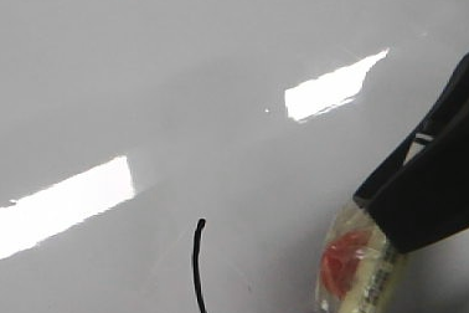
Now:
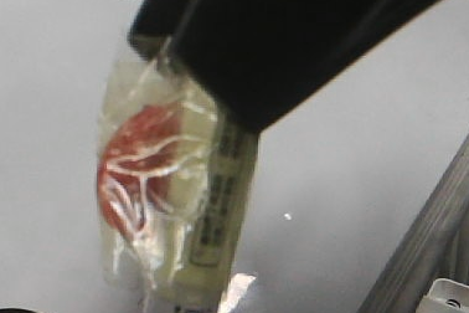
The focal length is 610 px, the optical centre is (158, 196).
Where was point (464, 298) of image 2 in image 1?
out of view
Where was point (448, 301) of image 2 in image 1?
out of view
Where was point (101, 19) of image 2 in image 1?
[343, 138]
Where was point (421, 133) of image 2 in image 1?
out of view
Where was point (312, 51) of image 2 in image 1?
moved
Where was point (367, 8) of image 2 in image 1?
moved
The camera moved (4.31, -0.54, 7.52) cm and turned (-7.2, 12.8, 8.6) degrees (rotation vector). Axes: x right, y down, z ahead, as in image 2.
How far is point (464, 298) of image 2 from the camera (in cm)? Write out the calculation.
Match in image 1: out of view, so can't triangulate
Depth by eye ≈ 60.6 cm
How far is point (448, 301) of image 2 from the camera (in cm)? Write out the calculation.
Match in image 1: out of view, so can't triangulate
Depth by eye ≈ 60.2 cm
